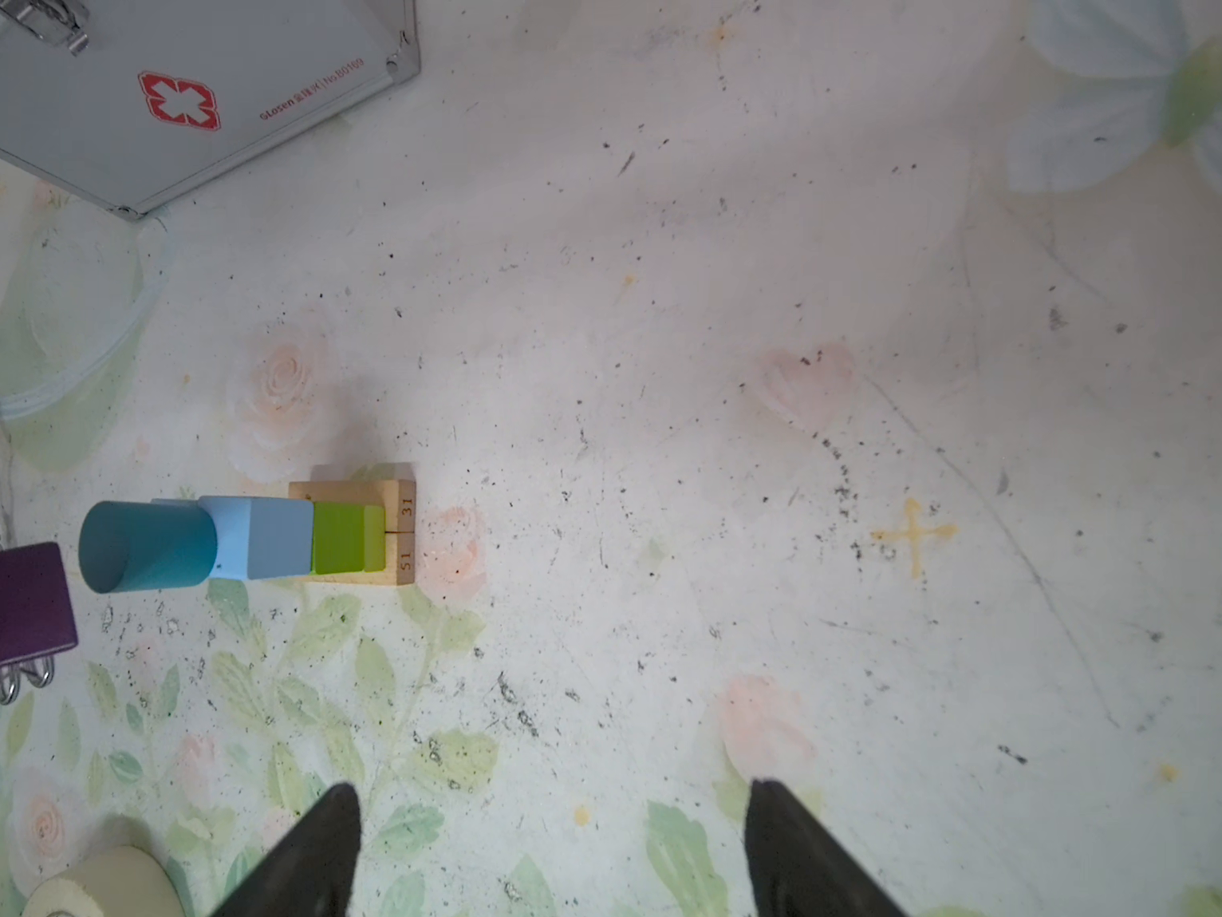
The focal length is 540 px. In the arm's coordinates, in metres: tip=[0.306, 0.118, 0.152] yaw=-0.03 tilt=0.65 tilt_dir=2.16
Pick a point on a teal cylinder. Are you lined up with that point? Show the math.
Teal cylinder: pixel (147, 543)
Spot straight below the gripper: (686, 653)
Gap right in the picture ≈ -0.161 m
Gap up in the picture ≈ 0.045 m
Picture right, in the arm's axes = (cos(yaw), sin(yaw)) = (cos(-0.03), sin(-0.03)) = (1.000, -0.030)
Picture up, in the arm's axes = (-sin(yaw), cos(yaw)) = (0.030, 1.000)
Move = gap right × picture right + gap up × picture up = -0.161 × (1.000, -0.030) + 0.045 × (0.030, 1.000) = (-0.160, 0.050) m
Goal = tip + move = (0.306, 0.118) + (-0.160, 0.050) = (0.146, 0.168) m
Distance to move = √((-0.160)² + 0.050²) = 0.168 m
Lined up (within 0.02 m)? 0.168 ≥ 0.02, so no
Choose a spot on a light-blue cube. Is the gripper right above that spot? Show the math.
Light-blue cube: pixel (263, 530)
Spot straight below the gripper: (686, 653)
Gap right in the picture ≈ -0.144 m
Gap up in the picture ≈ 0.050 m
Picture right, in the arm's axes = (cos(yaw), sin(yaw)) = (cos(-0.03), sin(-0.03)) = (1.000, -0.030)
Picture up, in the arm's axes = (-sin(yaw), cos(yaw)) = (0.030, 1.000)
Move = gap right × picture right + gap up × picture up = -0.144 × (1.000, -0.030) + 0.050 × (0.030, 1.000) = (-0.142, 0.054) m
Goal = tip + move = (0.306, 0.118) + (-0.142, 0.054) = (0.164, 0.172) m
Distance to move = √((-0.142)² + 0.054²) = 0.152 m
Lined up (within 0.02 m)? 0.152 ≥ 0.02, so no
